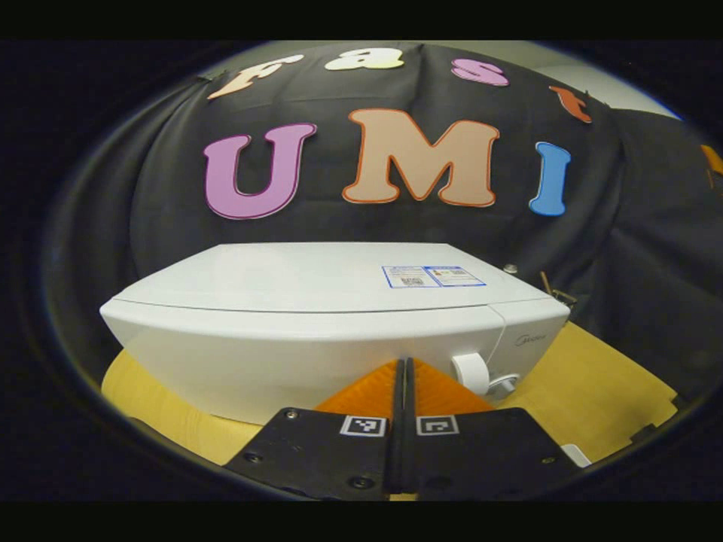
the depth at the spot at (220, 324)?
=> 0.124 meters
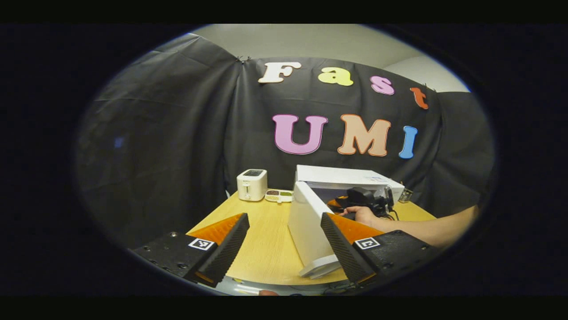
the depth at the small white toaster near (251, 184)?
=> 0.645 meters
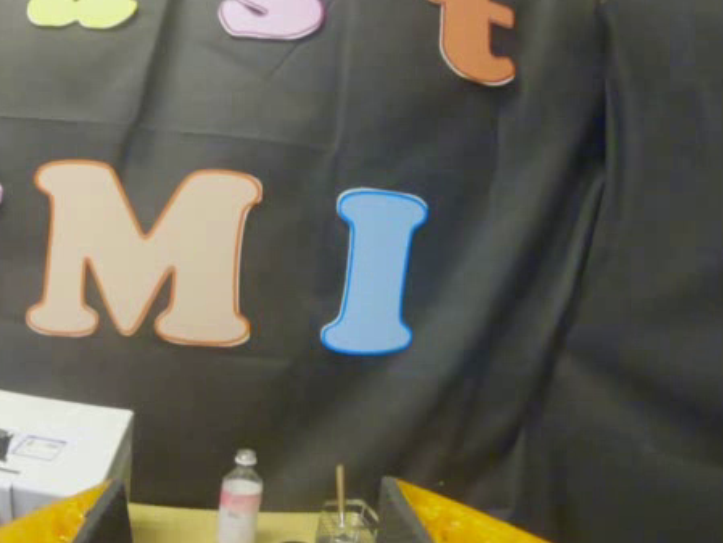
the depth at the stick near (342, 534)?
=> 0.675 meters
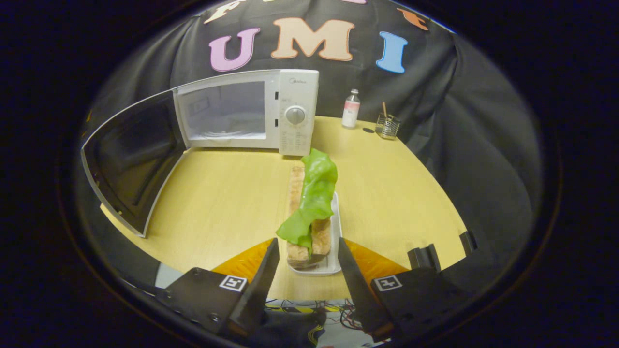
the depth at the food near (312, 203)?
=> 0.123 meters
